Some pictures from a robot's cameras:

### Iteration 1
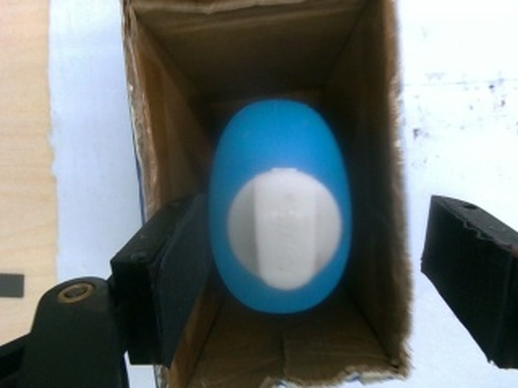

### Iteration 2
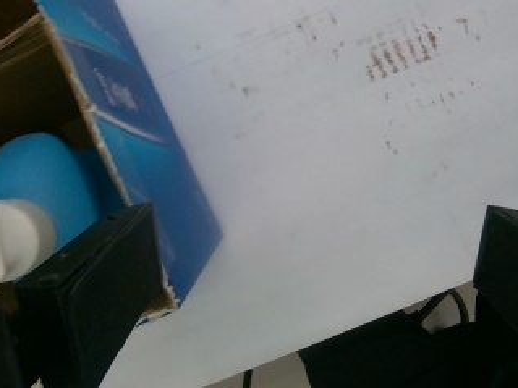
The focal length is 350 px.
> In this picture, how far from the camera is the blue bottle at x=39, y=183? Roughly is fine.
166 mm
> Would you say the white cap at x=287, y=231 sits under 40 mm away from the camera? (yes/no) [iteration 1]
no
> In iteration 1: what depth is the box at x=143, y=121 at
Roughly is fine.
136 mm
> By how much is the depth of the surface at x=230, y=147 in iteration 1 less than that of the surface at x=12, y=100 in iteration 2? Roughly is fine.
97 mm
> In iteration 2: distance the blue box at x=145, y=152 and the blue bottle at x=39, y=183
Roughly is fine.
67 mm
